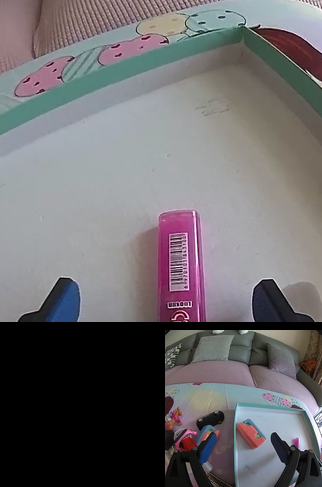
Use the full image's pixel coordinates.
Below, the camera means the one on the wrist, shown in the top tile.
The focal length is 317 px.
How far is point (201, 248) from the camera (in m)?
0.14
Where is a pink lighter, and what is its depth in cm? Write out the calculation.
Location: (179, 302)
Edges: (159, 301), (204, 301)
Size in the image = 204 - 159 = 45 px
Actual size ≈ 1.9 cm
Distance from the camera = focal length * actual size / size in the image = 317 * 1.9 / 45 = 13.4 cm
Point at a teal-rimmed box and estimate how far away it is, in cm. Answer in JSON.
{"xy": [92, 86], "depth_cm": 19.3}
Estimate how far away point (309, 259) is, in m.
0.13
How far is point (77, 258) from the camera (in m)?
0.15
